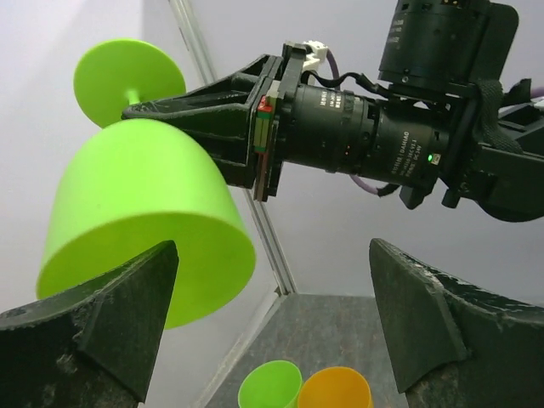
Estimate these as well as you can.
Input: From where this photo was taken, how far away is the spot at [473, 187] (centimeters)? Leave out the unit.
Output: 20.8
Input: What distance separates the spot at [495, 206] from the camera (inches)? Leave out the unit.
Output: 8.2
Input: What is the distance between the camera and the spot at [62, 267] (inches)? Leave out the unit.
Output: 4.6
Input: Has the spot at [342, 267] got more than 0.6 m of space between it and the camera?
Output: yes
